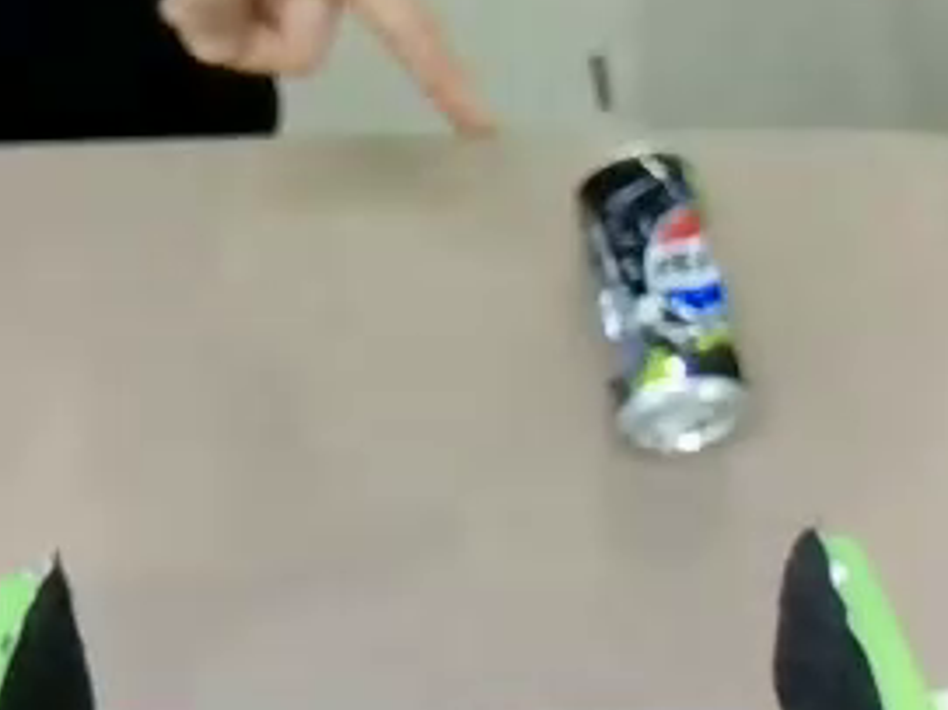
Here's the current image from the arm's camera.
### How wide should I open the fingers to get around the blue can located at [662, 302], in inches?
2.0 in

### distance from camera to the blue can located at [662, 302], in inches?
19.0 in

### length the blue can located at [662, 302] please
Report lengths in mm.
121 mm

